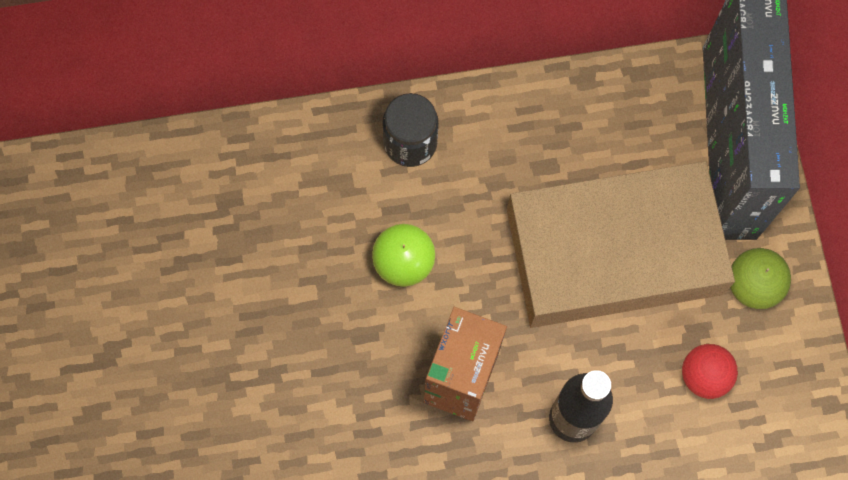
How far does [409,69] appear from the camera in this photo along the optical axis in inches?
117.41

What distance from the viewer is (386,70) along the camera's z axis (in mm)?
2981

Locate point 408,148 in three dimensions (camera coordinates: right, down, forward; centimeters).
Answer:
(-1.9, -11.2, 186.8)

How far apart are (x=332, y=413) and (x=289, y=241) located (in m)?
0.23

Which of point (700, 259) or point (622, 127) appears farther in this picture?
point (622, 127)

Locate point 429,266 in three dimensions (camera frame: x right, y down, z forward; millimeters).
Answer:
(7, 32, 1855)

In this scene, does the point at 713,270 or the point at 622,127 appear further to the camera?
the point at 622,127

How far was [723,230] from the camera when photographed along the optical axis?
1.88m

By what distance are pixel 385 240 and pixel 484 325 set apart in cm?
19.7

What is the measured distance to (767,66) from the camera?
5.744 ft

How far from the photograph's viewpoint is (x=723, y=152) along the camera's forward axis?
185.7 cm

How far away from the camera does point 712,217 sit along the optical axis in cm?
185.4

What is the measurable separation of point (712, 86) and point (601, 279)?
300 mm

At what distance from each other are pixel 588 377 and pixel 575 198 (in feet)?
0.97

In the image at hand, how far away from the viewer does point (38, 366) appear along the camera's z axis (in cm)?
186.6

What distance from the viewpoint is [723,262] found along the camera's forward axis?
1.84 metres

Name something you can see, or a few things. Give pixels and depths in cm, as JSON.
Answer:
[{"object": "ball", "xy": [709, 371], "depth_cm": 180.9}]
